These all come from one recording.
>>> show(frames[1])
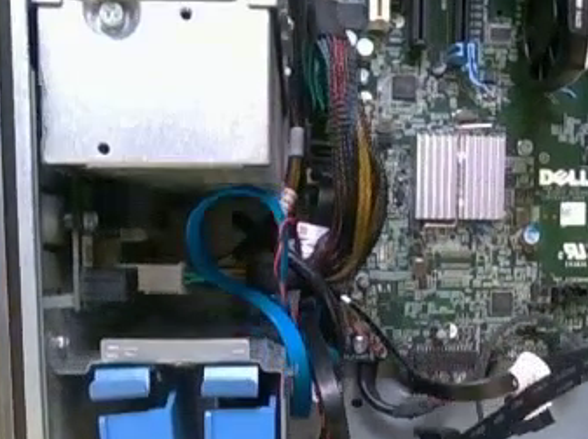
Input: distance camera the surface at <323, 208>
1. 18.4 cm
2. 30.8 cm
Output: 2
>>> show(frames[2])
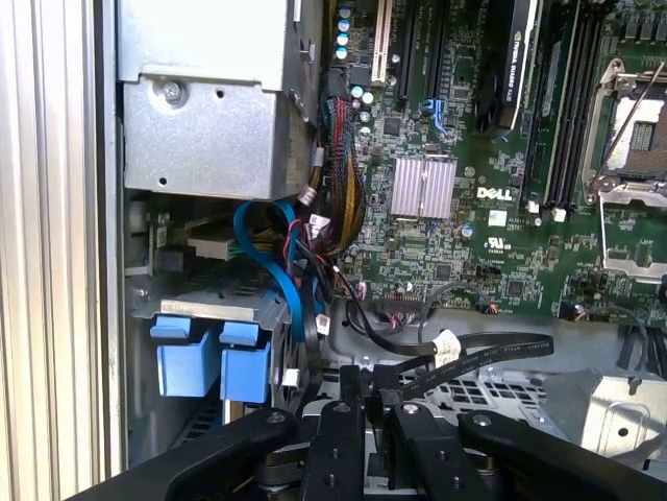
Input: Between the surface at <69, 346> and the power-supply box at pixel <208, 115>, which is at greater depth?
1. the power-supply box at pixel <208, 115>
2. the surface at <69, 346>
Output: 2
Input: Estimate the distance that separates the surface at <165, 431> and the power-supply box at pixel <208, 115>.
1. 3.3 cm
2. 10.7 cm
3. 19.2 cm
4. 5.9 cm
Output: 3
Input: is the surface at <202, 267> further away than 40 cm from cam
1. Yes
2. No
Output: 2
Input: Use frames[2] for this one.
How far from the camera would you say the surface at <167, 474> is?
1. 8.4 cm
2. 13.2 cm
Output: 1
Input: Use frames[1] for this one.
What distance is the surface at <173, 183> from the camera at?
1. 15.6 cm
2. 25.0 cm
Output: 2
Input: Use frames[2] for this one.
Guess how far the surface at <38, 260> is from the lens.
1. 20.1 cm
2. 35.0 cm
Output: 2
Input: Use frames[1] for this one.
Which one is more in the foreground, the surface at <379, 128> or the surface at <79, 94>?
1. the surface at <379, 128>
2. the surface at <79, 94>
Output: 2
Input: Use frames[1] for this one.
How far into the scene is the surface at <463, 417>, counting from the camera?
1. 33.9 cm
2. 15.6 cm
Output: 1
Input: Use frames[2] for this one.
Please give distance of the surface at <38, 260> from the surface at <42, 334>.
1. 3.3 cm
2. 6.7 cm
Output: 2
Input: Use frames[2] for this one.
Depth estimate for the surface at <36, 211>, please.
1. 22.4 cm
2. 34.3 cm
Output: 2
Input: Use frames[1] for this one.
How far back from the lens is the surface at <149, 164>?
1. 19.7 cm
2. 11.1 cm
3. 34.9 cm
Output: 1
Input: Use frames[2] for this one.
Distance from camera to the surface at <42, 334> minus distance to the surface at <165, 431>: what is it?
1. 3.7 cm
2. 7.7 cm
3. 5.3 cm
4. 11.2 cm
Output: 4
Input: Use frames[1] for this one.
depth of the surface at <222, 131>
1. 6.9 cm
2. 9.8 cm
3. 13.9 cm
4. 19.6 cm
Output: 4
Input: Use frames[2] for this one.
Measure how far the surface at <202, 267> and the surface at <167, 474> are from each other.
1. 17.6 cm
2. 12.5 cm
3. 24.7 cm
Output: 1
